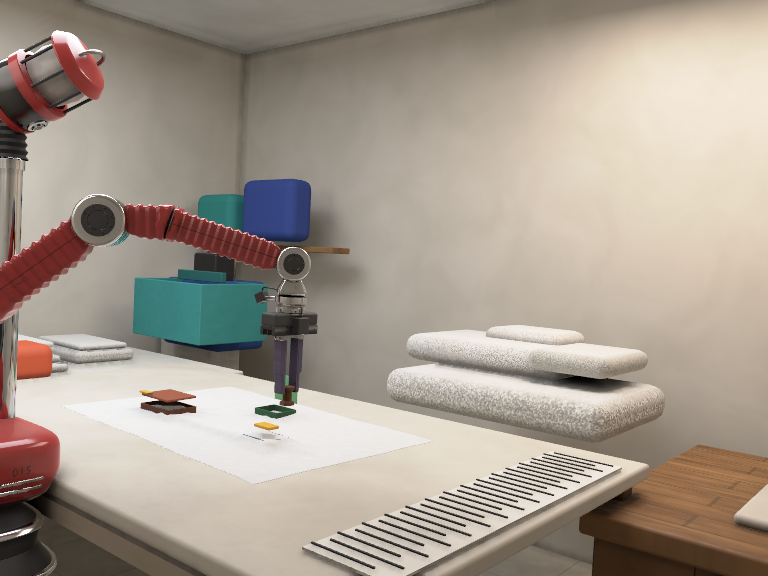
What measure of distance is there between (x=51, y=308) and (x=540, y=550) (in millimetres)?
2617

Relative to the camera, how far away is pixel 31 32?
3.45 metres

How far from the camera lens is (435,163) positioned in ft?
11.58

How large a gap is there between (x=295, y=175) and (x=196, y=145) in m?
0.62

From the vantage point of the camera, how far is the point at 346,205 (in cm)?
390.5

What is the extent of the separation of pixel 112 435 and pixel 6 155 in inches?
29.51

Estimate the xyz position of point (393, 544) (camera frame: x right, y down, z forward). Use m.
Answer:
(0.016, 0.438, 1.230)

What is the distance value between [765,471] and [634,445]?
2.523 feet

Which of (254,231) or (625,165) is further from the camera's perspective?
(254,231)

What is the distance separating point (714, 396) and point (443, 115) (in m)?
1.76

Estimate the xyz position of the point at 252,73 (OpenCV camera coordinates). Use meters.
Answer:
(-0.804, -1.311, 4.400)

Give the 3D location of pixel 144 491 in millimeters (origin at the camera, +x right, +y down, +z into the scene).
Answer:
(-487, 413, 1463)

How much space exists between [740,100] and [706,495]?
1528 mm

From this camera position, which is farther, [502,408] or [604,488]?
[502,408]

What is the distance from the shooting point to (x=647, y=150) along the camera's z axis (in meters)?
2.87

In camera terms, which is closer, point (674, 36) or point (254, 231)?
point (674, 36)

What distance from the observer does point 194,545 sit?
1.21 metres

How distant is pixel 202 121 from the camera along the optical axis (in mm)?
4235

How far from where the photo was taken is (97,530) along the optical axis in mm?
1380

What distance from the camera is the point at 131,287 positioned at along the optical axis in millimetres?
3950

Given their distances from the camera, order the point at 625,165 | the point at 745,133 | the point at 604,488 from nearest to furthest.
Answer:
the point at 604,488, the point at 745,133, the point at 625,165

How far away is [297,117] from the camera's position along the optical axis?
4.15 meters

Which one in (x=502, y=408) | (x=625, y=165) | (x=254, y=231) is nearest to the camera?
(x=502, y=408)
